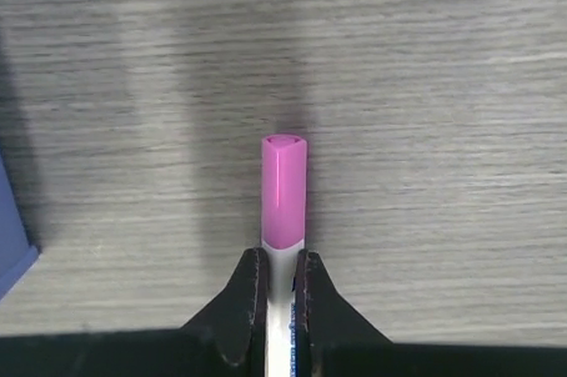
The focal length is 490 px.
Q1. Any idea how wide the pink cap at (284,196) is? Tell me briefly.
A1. The pink cap at (284,196) is roughly 0.012 meters across.

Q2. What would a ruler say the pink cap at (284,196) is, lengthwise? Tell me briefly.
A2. A ruler laid along the pink cap at (284,196) would read about 0.033 meters.

